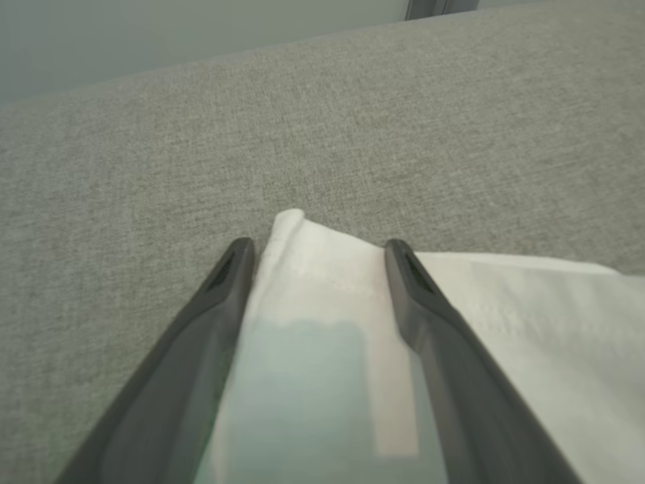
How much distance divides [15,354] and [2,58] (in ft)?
1.364

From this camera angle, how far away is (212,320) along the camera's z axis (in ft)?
0.237

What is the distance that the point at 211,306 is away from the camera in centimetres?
7.5

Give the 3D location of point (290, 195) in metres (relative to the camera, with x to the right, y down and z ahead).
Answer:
(-0.010, -0.015, 0.104)

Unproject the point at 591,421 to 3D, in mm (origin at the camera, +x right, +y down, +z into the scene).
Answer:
(64, 43, 79)

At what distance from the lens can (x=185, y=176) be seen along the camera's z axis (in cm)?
10.7

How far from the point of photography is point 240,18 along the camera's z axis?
36.7cm

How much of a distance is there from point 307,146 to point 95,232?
0.243ft

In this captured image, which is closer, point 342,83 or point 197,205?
point 197,205

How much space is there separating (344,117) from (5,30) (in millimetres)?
411

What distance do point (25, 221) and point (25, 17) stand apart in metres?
0.351

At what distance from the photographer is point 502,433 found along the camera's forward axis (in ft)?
0.183

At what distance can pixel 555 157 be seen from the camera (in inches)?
4.31

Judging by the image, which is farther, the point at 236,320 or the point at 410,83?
the point at 410,83

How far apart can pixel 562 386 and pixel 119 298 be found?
0.119 metres

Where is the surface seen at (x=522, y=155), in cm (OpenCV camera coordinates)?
(6.6, -2.9, 10.9)

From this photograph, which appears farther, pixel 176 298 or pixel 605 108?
pixel 605 108

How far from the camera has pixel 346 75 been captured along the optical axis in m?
0.129

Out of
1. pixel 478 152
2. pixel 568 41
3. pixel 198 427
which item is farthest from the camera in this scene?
pixel 568 41

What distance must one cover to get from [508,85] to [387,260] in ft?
0.295

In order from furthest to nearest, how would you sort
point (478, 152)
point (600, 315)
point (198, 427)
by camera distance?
point (478, 152) > point (600, 315) > point (198, 427)

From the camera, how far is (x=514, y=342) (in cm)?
8.8

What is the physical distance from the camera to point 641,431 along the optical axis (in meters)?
0.076
